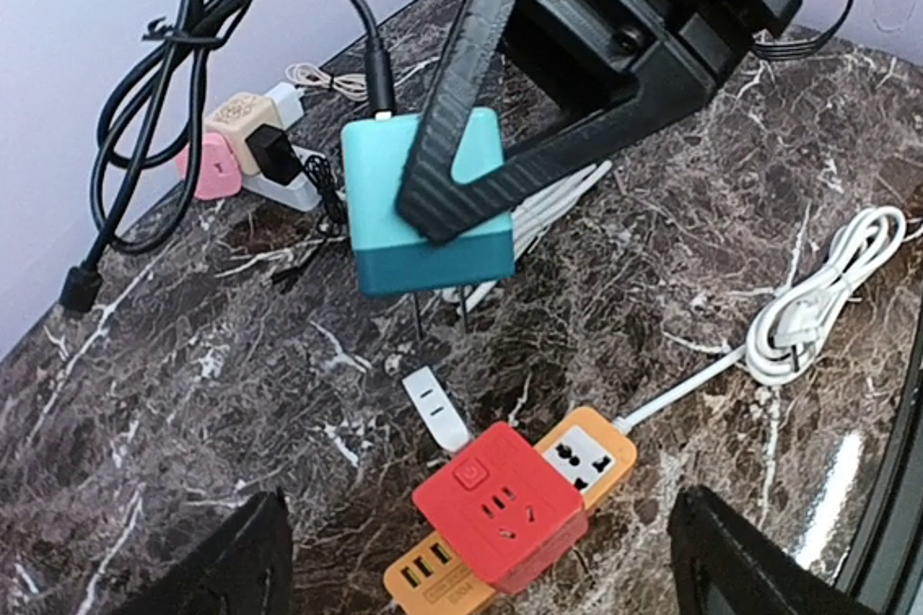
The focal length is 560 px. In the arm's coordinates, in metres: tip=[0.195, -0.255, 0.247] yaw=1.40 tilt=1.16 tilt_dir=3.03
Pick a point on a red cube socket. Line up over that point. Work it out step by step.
Red cube socket: at (500, 506)
Going straight down, the gripper lands at: (549, 603)
Gap right in the image ~ -0.016 m
Gap up in the image ~ 0.040 m
Image right, in the arm's axes = (cos(yaw), sin(yaw)) = (cos(1.40), sin(1.40)) = (0.170, 0.985)
Image up, in the arm's axes = (-sin(yaw), cos(yaw)) = (-0.985, 0.170)
Move = gap right * image right + gap up * image up = -0.016 * (0.170, 0.985) + 0.040 * (-0.985, 0.170) = (-0.042, -0.009) m
Goal = tip + move = (0.195, -0.255) + (-0.042, -0.009) = (0.153, -0.264) m
Distance to move = sqrt((-0.042)**2 + (-0.009)**2) = 0.043 m
Lined up before the move (within 0.02 m)? 0.043 >= 0.02, so no
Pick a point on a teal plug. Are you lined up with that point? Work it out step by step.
Teal plug: at (399, 262)
Going straight down, the gripper lands at: (549, 603)
Gap right in the image ~ -0.021 m
Gap up in the image ~ 0.063 m
Image right, in the arm's axes = (cos(yaw), sin(yaw)) = (cos(1.40), sin(1.40)) = (0.170, 0.985)
Image up, in the arm's axes = (-sin(yaw), cos(yaw)) = (-0.985, 0.170)
Move = gap right * image right + gap up * image up = -0.021 * (0.170, 0.985) + 0.063 * (-0.985, 0.170) = (-0.066, -0.010) m
Goal = tip + move = (0.195, -0.255) + (-0.066, -0.010) = (0.129, -0.265) m
Distance to move = sqrt((-0.066)**2 + (-0.010)**2) = 0.067 m
Lined up (within 0.02 m)? 0.067 >= 0.02, so no
